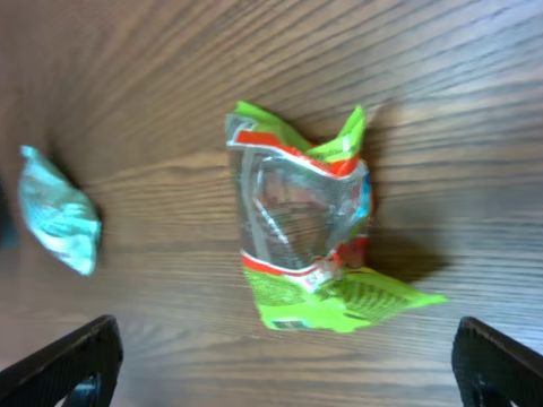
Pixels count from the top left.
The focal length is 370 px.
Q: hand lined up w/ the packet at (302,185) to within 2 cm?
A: Yes
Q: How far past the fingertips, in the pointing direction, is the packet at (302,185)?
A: Close to 0.093 m.
